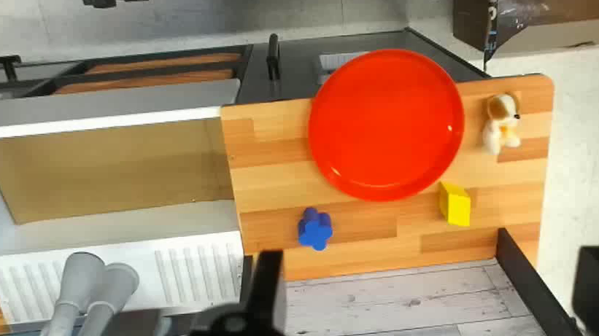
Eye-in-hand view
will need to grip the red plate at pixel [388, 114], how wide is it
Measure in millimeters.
Roughly 178 millimeters
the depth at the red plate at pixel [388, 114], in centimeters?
Roughly 61.4 centimeters
